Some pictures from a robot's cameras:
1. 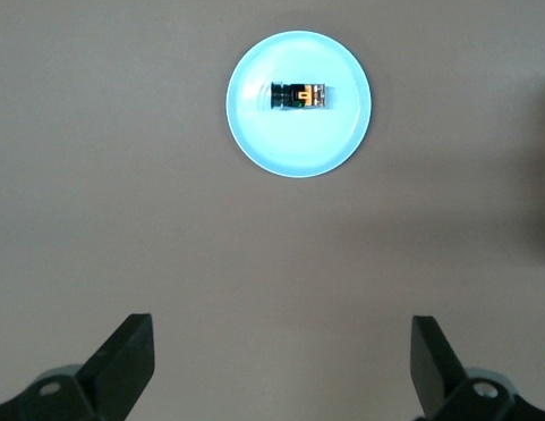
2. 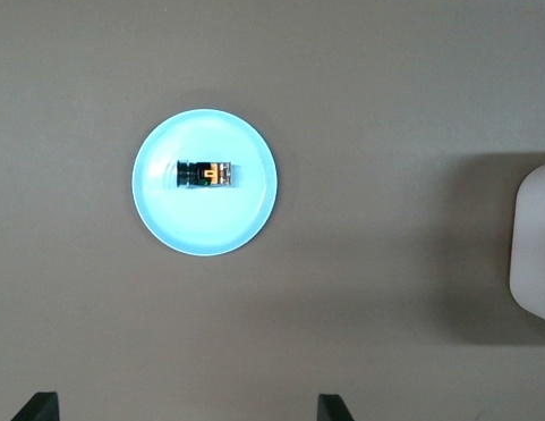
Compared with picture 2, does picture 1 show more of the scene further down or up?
Down.
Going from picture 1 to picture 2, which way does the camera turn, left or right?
Right.
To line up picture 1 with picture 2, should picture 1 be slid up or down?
Down.
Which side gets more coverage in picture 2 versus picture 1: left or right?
Right.
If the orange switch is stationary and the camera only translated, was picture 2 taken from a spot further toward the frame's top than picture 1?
Yes.
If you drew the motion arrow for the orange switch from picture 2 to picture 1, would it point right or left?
Right.
